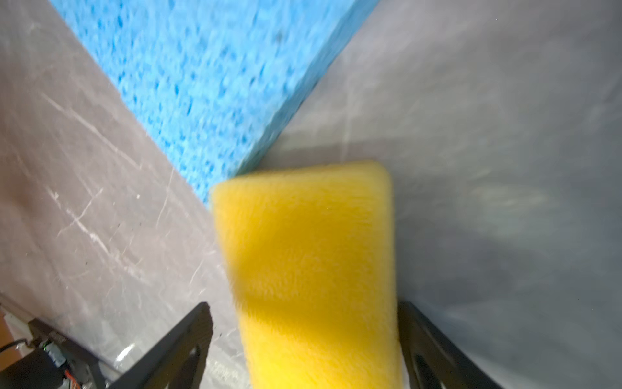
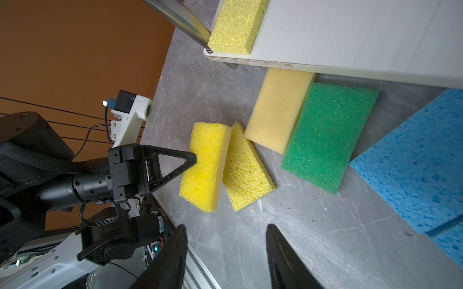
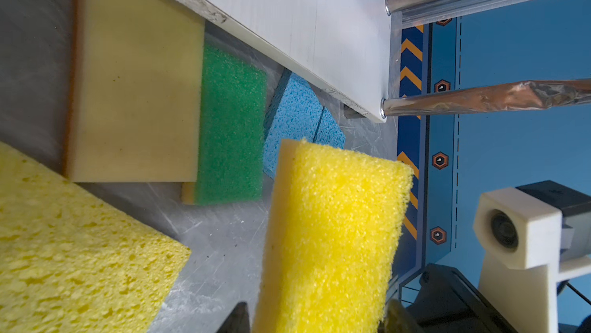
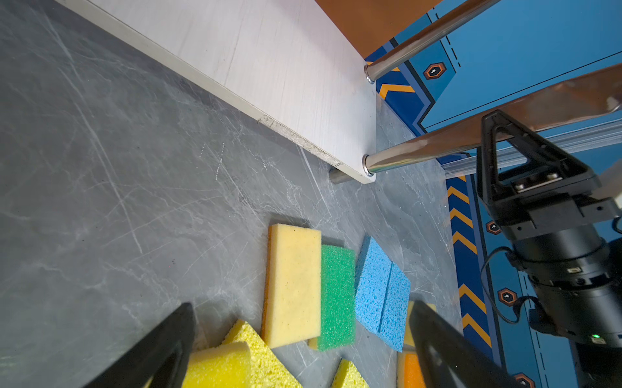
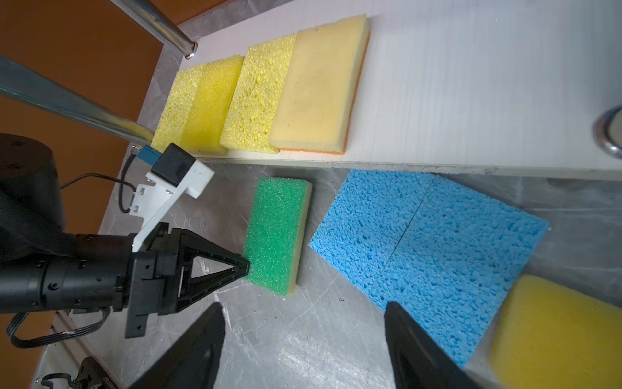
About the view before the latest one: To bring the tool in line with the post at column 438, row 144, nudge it right.
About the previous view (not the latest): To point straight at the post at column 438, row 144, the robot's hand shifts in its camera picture up.
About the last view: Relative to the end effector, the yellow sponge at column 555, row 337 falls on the right.
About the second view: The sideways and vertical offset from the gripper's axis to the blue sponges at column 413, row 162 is 0.177 meters right and 0.002 meters up.
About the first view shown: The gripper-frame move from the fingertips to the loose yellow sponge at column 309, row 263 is 0.003 meters right, 0.030 meters up and 0.003 meters back.
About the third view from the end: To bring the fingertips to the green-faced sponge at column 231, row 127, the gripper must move 0.070 meters left, 0.012 meters up and 0.152 meters forward.
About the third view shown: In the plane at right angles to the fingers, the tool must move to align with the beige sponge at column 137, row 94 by 0.107 meters left and 0.050 meters up.
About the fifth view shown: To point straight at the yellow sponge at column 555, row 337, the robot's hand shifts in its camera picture down.
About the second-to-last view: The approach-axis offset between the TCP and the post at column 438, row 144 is 0.176 meters.
